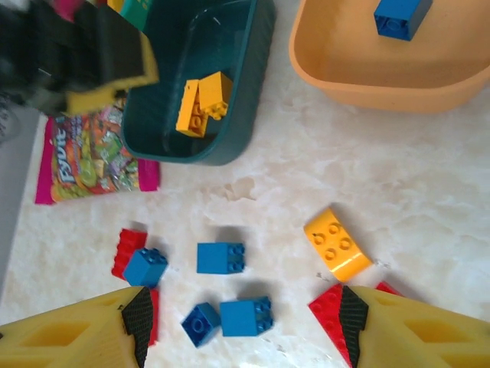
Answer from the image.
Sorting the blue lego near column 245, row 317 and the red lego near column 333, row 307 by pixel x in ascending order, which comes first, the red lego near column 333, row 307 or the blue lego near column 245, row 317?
The blue lego
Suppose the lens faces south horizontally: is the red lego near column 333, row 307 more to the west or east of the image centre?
West
